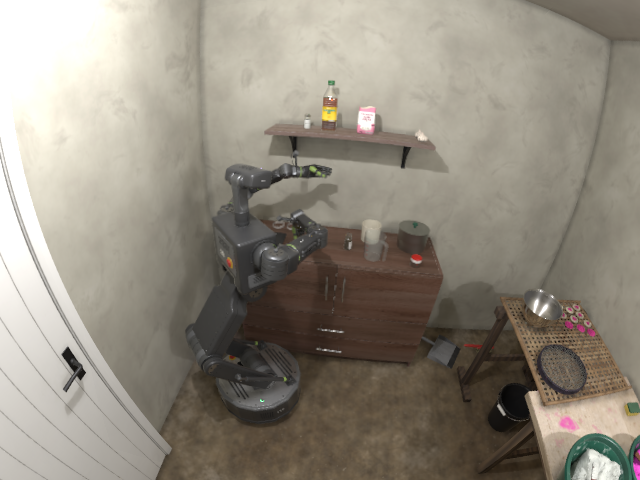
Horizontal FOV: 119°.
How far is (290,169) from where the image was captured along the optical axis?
1526 millimetres

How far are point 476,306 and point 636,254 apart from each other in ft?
4.45

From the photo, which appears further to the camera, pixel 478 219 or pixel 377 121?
pixel 478 219

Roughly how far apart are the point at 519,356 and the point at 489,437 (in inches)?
22.87

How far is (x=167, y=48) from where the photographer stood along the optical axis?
4.031 ft

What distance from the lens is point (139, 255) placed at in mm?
1330

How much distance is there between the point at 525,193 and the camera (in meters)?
1.73

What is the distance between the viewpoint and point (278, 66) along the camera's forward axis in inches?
61.52

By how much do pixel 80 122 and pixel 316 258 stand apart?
1.34m

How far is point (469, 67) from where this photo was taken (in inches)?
55.63

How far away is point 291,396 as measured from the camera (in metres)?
1.60

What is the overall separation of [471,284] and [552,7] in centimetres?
202.0

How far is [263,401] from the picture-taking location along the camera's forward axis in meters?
1.53

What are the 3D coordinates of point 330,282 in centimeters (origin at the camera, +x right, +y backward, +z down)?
(5.9, -171.5, 23.8)

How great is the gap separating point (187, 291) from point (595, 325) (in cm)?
267.8

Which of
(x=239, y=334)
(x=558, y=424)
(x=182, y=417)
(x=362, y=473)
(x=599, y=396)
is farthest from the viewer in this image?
(x=239, y=334)

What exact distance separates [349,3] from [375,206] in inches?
49.25

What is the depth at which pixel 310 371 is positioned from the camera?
2.01 meters

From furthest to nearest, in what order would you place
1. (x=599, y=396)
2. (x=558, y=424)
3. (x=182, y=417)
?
(x=182, y=417), (x=599, y=396), (x=558, y=424)

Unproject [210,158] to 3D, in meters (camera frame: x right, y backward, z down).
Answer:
(-0.725, -1.901, -0.540)

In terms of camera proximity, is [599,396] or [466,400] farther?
[466,400]

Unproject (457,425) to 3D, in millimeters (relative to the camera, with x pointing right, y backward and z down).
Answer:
(893, -1609, 1205)

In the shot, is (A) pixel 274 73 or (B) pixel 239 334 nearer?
(A) pixel 274 73
